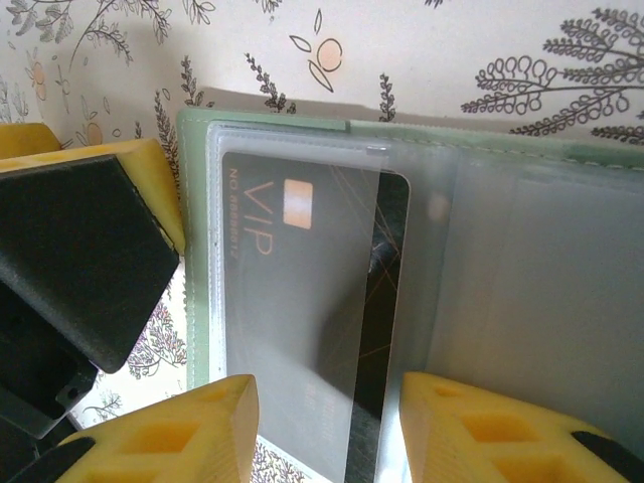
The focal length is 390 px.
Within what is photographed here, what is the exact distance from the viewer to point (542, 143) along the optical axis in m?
0.069

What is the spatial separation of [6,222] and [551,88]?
108mm

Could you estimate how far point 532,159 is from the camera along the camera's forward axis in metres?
0.071

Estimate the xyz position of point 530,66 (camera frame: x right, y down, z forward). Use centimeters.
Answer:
(3.6, -3.1, 6.9)

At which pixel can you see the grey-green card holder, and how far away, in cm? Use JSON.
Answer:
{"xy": [196, 231], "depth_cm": 13.1}

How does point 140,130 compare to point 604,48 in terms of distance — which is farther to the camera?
point 140,130

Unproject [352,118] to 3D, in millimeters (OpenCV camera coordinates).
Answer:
(6, -29, 92)

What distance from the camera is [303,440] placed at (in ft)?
0.401

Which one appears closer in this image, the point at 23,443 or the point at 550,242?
the point at 550,242

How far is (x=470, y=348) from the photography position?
85 millimetres

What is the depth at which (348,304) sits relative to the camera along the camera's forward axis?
0.330ft

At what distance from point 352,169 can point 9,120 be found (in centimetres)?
23.6

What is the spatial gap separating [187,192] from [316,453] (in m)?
0.092

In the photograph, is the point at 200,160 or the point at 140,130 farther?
the point at 140,130

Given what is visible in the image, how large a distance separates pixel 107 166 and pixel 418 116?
2.94 inches

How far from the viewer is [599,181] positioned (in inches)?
2.58

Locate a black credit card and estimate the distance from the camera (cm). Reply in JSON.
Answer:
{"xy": [302, 292], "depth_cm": 10.9}

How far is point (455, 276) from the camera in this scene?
84 mm

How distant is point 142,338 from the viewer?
0.584ft
